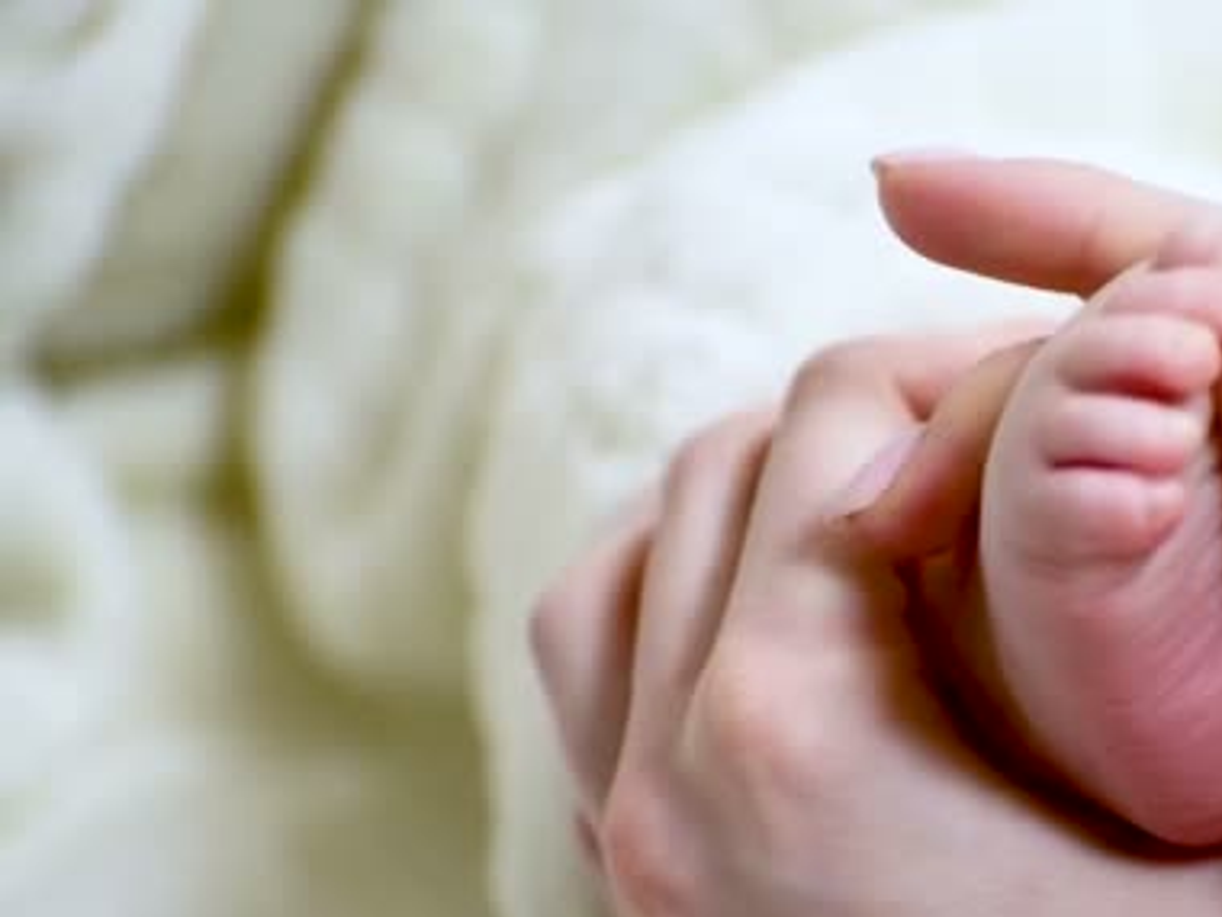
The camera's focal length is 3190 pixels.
Next, the distance between the baby foot at column 1136, row 564 and the spot at pixel column 988, row 728.
0.065 m.
The baby foot at column 1136, row 564 is how far from the camera?
0.354 m.
Please identify which of the spot at pixel column 1207, row 484 and the spot at pixel column 857, row 120 is nearest the camera.
The spot at pixel column 1207, row 484.
Measure how far the spot at pixel column 1207, row 484 and the spot at pixel column 934, row 204 are from each other.
0.068 m.
How far is the spot at pixel column 988, row 728 from me, looking through this camera?
0.413 m.
How far into the scene is the spot at pixel column 934, row 204, counting from the camera?
0.410 m.
